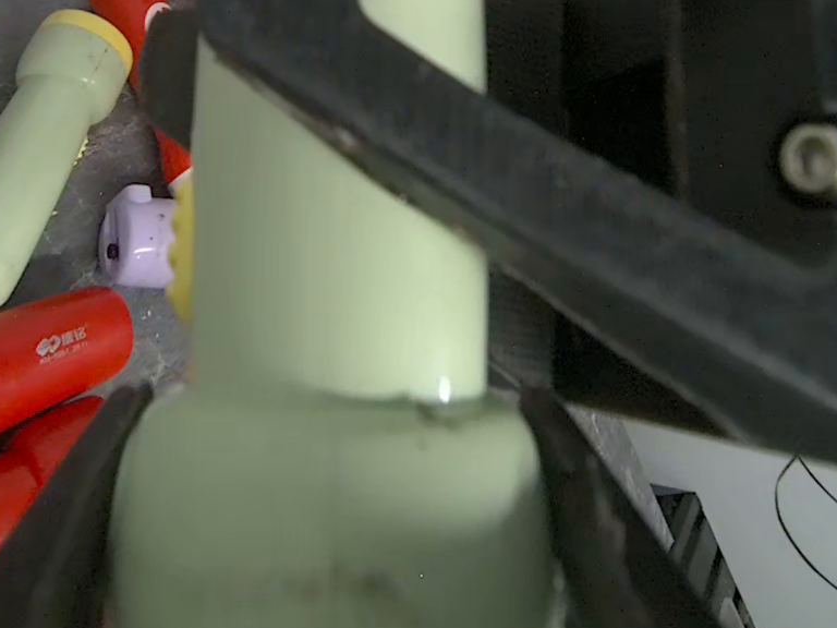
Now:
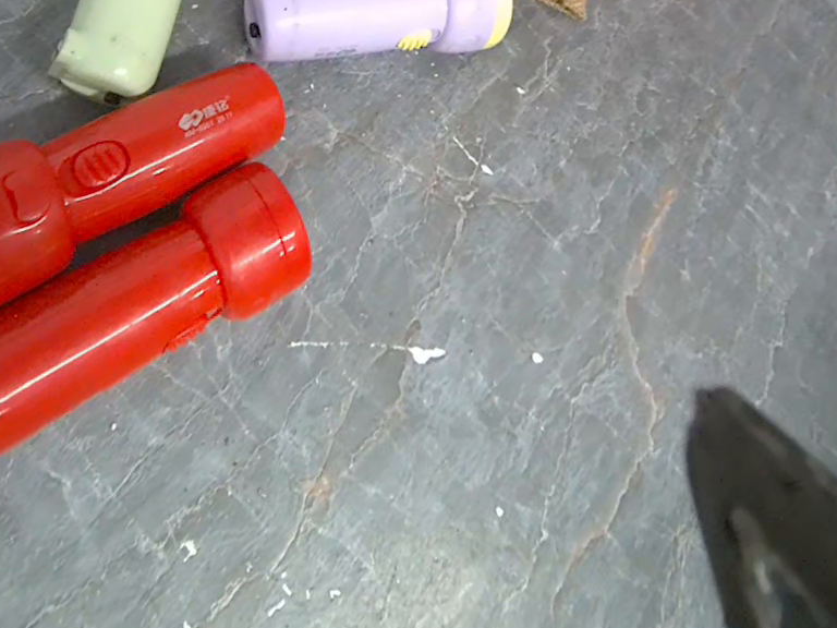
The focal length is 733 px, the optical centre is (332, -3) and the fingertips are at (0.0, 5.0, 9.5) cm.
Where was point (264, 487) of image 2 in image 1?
out of view
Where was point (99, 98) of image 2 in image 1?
out of view
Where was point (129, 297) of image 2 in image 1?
out of view
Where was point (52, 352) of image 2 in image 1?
out of view
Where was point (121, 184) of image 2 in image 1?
out of view
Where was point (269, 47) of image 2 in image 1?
[124, 271]
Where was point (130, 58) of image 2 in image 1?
out of view
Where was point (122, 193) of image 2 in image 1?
out of view
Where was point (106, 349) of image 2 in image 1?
out of view
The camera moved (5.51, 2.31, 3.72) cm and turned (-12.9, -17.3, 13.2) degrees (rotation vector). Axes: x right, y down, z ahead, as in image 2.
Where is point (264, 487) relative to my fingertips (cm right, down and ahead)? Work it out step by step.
Same point in image 1: out of view, so can't triangulate
Depth ≈ 25.7 cm
Right of the camera ≈ -2.4 cm
Down from the camera ≈ 16.1 cm
From the fingertips = (right, down, depth) - fingertips = (-2.4, 16.1, 25.7) - (0.0, 5.0, 9.5) = (-2.4, 11.1, 16.2) cm
Between the fingers? no
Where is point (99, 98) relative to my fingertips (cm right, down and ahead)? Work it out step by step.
Same point in image 1: out of view, so can't triangulate
Depth ≈ 27.6 cm
Right of the camera ≈ -8.8 cm
Down from the camera ≈ 3.6 cm
From the fingertips = (right, down, depth) - fingertips = (-8.8, 3.6, 27.6) - (0.0, 5.0, 9.5) = (-8.8, -1.4, 18.1) cm
Between the fingers? no
